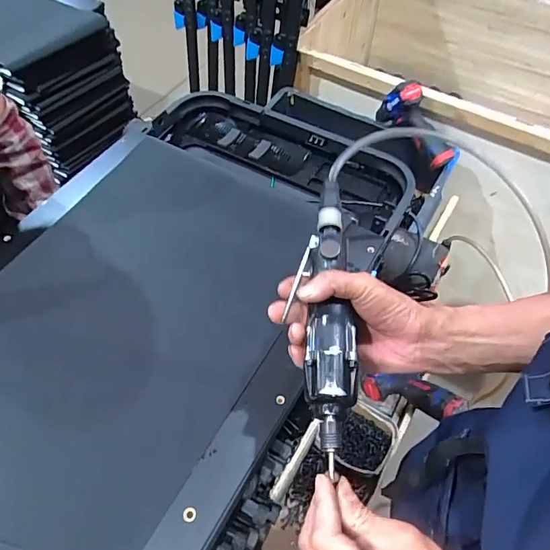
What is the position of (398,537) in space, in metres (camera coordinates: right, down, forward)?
(0.089, 0.189, 0.320)

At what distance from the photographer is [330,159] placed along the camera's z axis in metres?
0.827

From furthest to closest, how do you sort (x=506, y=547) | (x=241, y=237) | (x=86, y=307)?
(x=241, y=237) > (x=86, y=307) > (x=506, y=547)

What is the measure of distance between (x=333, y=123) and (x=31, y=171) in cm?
71.7

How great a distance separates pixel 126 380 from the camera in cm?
54.2

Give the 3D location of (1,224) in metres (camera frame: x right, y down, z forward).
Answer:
(-0.526, -0.097, 0.851)

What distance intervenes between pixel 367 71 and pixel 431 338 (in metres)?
0.899

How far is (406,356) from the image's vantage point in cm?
38.6

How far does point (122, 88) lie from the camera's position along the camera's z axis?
1765 millimetres

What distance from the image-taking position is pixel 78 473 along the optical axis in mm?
487

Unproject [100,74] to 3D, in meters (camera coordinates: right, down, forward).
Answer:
(-0.639, -0.735, 1.625)

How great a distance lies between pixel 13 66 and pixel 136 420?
1.929m

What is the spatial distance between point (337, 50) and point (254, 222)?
3.676 ft

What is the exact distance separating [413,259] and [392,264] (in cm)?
3.7

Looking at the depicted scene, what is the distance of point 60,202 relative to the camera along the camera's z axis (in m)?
0.705

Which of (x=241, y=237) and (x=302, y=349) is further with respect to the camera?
(x=241, y=237)

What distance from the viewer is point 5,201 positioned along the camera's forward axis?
0.878 meters

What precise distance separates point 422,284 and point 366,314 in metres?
0.348

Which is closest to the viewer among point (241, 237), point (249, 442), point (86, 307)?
point (249, 442)

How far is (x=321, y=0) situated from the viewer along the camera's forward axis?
1433 millimetres

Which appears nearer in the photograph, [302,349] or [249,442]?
[302,349]

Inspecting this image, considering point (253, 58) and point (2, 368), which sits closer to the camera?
point (2, 368)

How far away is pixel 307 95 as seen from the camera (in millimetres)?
1155
